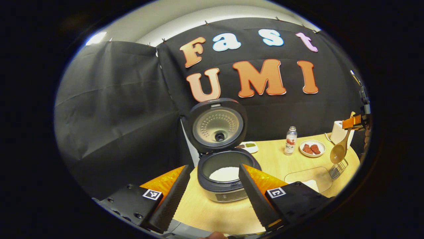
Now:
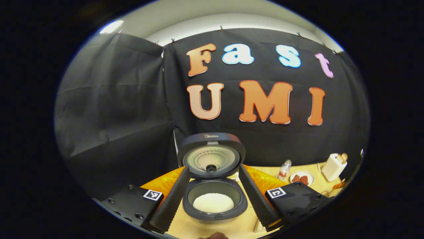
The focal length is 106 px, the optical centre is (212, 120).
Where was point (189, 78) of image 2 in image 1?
[187, 69]
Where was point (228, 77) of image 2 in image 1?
[221, 62]
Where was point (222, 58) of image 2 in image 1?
[213, 48]
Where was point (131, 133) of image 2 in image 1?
[141, 125]
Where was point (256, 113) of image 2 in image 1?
[253, 88]
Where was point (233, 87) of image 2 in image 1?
[227, 69]
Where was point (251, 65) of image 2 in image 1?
[239, 49]
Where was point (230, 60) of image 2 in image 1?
[220, 48]
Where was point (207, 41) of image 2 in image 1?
[196, 35]
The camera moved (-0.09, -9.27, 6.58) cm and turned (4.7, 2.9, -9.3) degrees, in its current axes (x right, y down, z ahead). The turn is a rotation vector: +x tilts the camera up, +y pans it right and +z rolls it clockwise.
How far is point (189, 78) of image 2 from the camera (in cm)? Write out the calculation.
In image 1: (187, 69)
Lens distortion: too large to triangulate
Depth ≈ 87.2 cm
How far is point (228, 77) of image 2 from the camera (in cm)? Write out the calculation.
In image 1: (221, 62)
Lens distortion: too large to triangulate
Depth ≈ 69.9 cm
